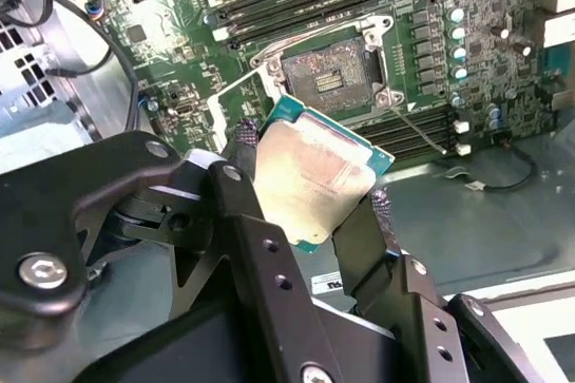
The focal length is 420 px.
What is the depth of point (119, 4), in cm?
28.3
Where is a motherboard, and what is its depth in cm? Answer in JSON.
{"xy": [447, 48], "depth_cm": 29.2}
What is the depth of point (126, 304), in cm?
31.5
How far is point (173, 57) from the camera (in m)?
0.303
